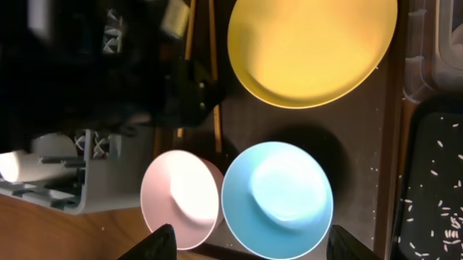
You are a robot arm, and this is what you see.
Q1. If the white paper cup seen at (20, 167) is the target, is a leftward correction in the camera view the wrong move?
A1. no

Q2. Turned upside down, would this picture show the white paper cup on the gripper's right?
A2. yes

